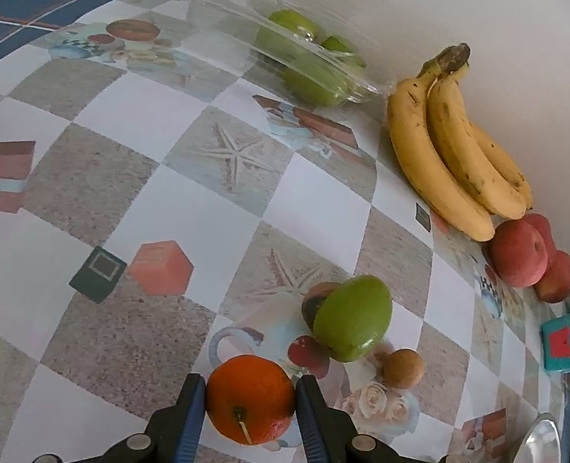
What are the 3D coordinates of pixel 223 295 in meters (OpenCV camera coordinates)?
(-0.030, 0.031, 0.152)

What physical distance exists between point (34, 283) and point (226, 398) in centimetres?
10.5

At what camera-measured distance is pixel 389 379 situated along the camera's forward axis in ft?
0.537

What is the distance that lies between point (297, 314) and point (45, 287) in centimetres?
12.9

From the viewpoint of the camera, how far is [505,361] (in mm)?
242

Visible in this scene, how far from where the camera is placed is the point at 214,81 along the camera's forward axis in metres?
0.220

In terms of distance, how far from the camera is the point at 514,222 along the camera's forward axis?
278 millimetres

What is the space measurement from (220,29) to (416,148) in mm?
203

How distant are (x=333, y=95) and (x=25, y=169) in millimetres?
218

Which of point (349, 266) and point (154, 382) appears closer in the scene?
point (154, 382)

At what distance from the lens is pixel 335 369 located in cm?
16.1

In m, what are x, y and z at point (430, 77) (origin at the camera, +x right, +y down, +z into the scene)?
(0.132, -0.145, 0.242)

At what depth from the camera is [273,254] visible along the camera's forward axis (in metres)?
0.174

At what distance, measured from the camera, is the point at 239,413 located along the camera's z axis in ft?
0.302

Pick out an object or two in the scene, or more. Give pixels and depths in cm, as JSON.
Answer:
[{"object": "smooth green oval fruit", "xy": [353, 318], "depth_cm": 14.3}, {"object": "checked tablecloth", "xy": [118, 152], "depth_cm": 15.9}, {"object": "round orange tangerine", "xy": [249, 399], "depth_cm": 9.4}, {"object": "small tan ball-shaped fruit", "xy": [403, 368], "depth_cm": 16.1}]

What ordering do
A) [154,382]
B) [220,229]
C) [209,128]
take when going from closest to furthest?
[154,382]
[220,229]
[209,128]

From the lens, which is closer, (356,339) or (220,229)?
(356,339)

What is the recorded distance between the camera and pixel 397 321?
0.193 metres
